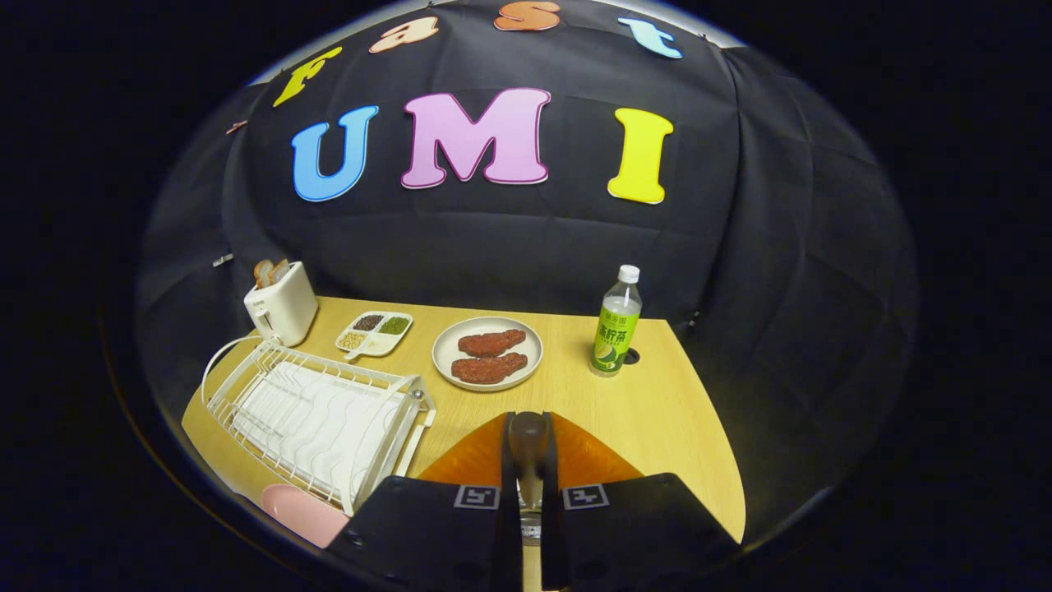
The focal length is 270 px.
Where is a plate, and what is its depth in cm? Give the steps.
Location: (477, 326)
Edges: (432, 354), (542, 354)
Size in the image = 542 - 432 = 110 px
True size ~ 19.0 cm
Depth = focal length * true size / size in the image = 270 * 19.0 / 110 = 46.6 cm
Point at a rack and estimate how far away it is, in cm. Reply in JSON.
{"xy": [319, 413], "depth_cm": 29.0}
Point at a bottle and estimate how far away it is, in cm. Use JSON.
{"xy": [622, 302], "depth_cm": 35.7}
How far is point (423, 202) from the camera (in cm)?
54.2
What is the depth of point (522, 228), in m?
0.59
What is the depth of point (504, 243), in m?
0.60
